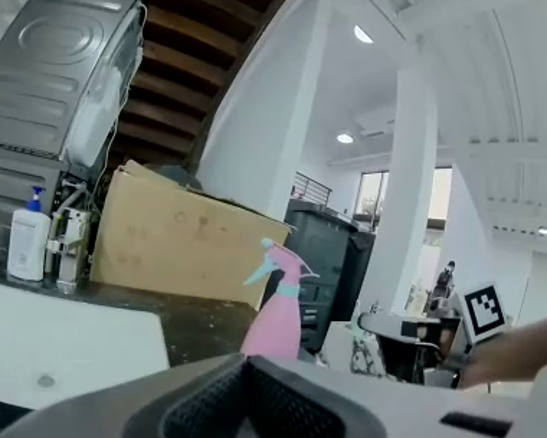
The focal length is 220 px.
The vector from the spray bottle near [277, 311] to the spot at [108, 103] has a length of 103.6 cm.
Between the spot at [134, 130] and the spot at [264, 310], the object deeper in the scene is the spot at [134, 130].
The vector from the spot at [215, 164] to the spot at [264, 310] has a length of 175.3 cm.
